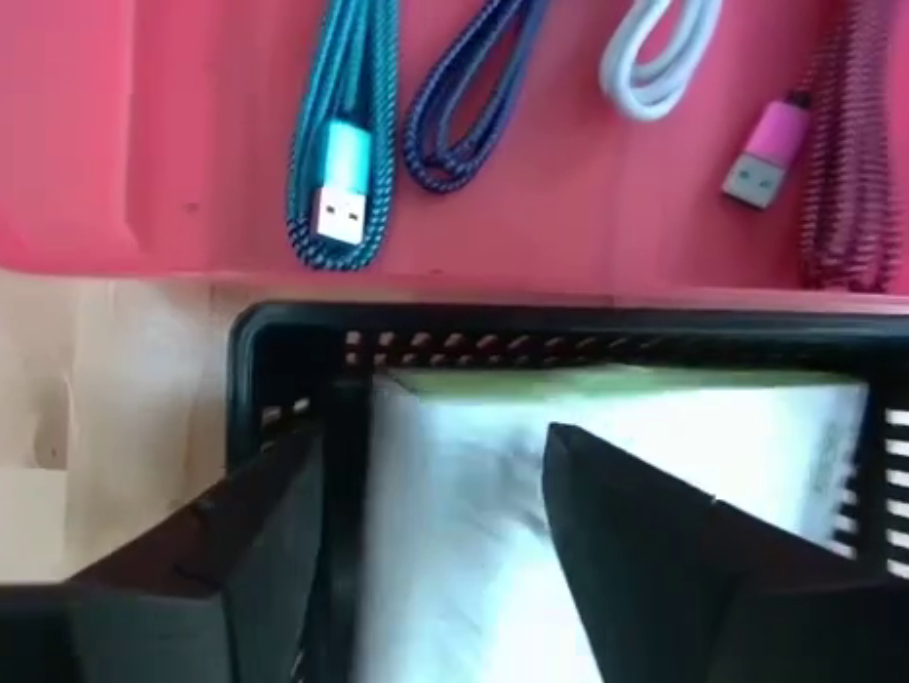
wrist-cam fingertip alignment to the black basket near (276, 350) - Left 1.2 inches and up 0.6 inches.
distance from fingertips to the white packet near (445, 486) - 0.2 inches.
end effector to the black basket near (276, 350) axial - 0.6 inches.
